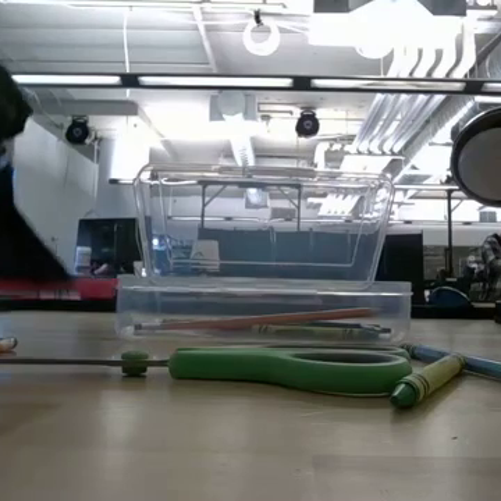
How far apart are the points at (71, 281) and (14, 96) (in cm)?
11.4
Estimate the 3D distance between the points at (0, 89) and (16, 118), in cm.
7.8
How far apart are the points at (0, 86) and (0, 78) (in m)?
0.005
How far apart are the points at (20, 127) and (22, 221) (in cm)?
8.4
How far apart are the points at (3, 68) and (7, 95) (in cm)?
1.7
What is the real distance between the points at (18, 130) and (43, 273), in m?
0.108
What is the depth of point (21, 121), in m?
0.294
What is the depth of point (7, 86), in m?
0.266
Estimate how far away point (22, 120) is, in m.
0.292
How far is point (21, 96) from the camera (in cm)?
27.1
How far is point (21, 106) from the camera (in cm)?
26.9
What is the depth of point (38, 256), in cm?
26.2
